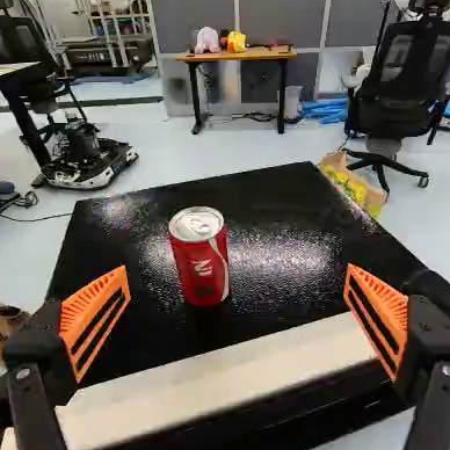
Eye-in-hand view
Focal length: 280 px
Do you know how wide the red drink can seen at x=201, y=258 is? A rough figure will do.
Answer: 5 centimetres
The red drink can seen at x=201, y=258 — real length? A rough figure will do.
Answer: 11 centimetres
Which lies at a shorter distance from the camera: the red drink can seen at x=201, y=258 or the small fridge seen at x=291, y=225?
Answer: the red drink can
